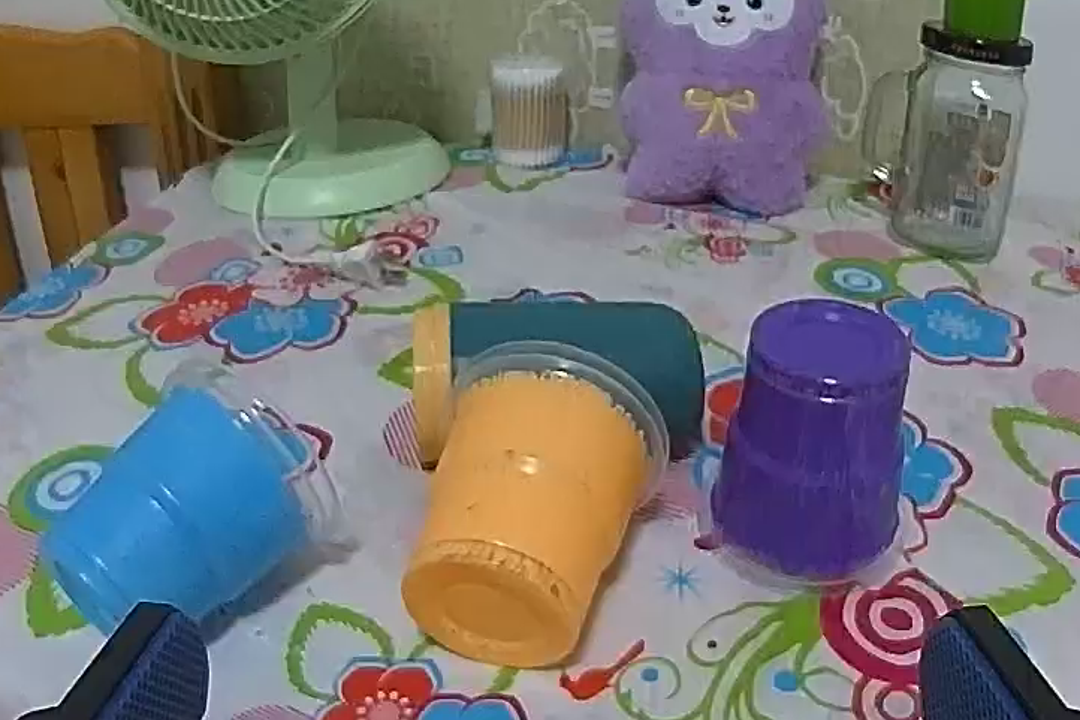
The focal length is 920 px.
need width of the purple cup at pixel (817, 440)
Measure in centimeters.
5.8 centimeters
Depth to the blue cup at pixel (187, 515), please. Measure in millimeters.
254 millimeters
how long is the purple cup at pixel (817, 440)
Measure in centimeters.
9.2 centimeters
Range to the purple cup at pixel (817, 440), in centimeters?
27.6 centimeters
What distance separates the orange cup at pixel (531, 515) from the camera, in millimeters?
253 millimeters
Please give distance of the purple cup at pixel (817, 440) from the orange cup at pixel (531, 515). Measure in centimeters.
9.2 centimeters
